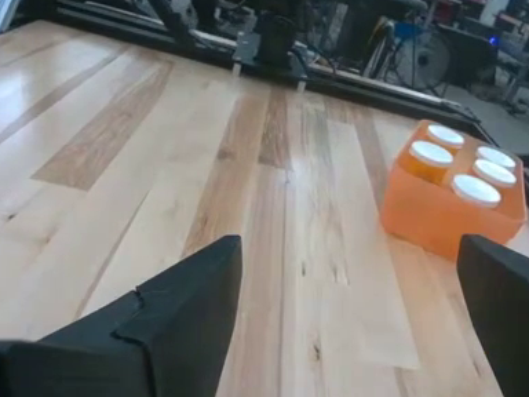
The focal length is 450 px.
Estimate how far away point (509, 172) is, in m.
0.486
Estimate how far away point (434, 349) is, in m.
0.322
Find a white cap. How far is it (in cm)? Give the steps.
Pixel: (474, 190)
Endpoints: (452, 179), (498, 202)
Apparent size = sqrt((498 - 452)^2 + (202 - 179)^2) = 51 px
Real size ≈ 4.6 cm
Depth = focal length * real size / apparent size = 450 * 4.6 / 51 = 40.6 cm
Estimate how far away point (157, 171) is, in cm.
41.7
